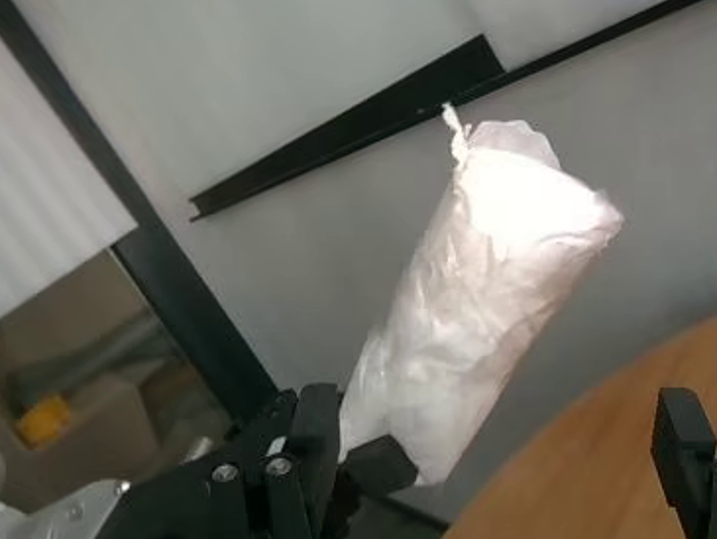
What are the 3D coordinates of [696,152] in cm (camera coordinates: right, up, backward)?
(29.9, 10.3, -65.4)

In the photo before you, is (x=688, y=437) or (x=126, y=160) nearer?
(x=688, y=437)

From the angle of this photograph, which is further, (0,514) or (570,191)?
(0,514)

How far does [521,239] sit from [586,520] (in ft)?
1.207

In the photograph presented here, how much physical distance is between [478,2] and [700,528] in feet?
2.178

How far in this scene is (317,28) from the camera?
103.1cm

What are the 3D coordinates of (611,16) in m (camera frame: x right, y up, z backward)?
(0.209, 0.209, -0.609)

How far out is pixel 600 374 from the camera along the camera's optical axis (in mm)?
1004

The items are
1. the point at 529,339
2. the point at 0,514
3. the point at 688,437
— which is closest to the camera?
the point at 688,437

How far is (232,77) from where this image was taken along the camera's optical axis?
135.0 centimetres

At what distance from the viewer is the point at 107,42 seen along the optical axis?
176.1cm

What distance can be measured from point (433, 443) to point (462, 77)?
2.106ft

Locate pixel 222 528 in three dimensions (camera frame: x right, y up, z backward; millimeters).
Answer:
(-22, -43, -137)

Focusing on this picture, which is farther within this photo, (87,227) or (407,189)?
(87,227)

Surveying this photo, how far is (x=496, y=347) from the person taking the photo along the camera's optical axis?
0.754 feet

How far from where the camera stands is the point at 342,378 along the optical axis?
6.447 ft

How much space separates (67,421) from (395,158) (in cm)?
286.3

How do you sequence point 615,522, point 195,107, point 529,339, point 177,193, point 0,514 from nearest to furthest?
1. point 529,339
2. point 0,514
3. point 615,522
4. point 195,107
5. point 177,193

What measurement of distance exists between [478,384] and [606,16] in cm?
47.9

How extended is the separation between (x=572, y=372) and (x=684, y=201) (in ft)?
1.344

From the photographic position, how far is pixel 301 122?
124.8 cm

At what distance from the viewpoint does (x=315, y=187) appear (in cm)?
136.8

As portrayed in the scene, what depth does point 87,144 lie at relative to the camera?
2258mm
